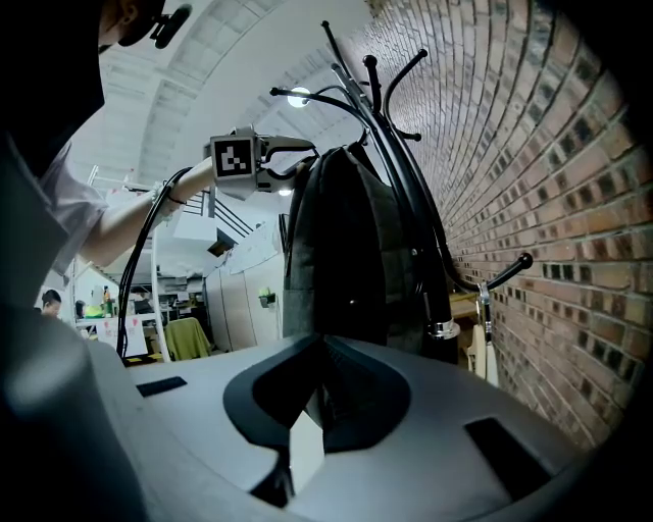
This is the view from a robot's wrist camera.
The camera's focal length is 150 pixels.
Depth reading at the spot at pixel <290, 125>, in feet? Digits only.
10.1
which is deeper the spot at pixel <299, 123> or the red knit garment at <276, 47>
not in frame
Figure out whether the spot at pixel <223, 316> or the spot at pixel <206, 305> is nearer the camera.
spot at pixel <223, 316>
